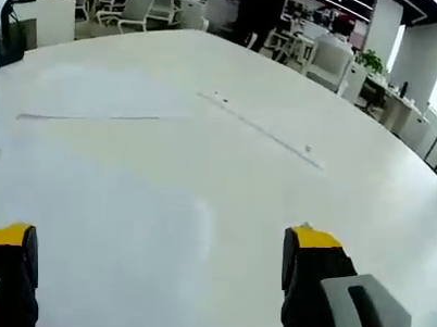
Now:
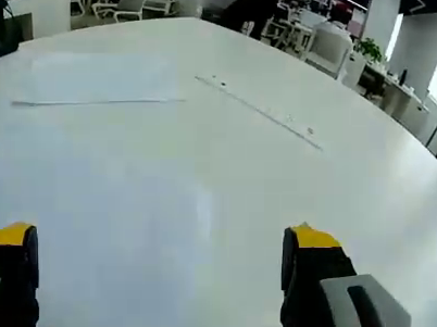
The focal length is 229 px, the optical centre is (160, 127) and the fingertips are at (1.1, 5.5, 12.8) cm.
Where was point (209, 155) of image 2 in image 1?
[209, 173]
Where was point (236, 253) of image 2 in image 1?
[234, 266]
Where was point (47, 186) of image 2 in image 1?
[53, 198]
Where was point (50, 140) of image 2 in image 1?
[57, 154]
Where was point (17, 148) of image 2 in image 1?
[25, 159]
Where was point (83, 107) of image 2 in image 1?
[88, 121]
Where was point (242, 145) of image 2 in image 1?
[242, 163]
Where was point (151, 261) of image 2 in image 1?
[151, 271]
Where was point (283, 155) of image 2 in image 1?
[281, 174]
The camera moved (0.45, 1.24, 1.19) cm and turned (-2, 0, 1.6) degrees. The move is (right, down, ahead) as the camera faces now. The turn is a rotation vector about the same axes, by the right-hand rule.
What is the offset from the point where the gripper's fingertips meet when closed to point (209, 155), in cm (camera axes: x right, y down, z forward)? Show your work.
Match in image 1: (209, 173)
Lens distortion: small
Corrected for the turn = (209, 173) rotated by (2, 0, -1.6) degrees = (210, 163)
Parallax in y = 163 − 155 = 8 px, too small to triangulate
Depth by eye ≈ 27.9 cm
Right of the camera ≈ 6.1 cm
Down from the camera ≈ 3.5 cm
Offset = (right, down, depth) − fingertips = (6.1, 3.5, 27.9) − (1.1, 5.5, 12.8) = (5.0, -2.0, 15.1) cm
Between the fingers? no
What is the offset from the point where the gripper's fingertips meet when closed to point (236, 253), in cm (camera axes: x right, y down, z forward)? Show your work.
Match in image 1: (234, 266)
Lens distortion: too large to triangulate
Depth by eye ≈ 17.8 cm
Right of the camera ≈ 7.0 cm
Down from the camera ≈ 11.5 cm
Offset = (right, down, depth) − fingertips = (7.0, 11.5, 17.8) − (1.1, 5.5, 12.8) = (5.9, 6.0, 5.0) cm
Between the fingers? no
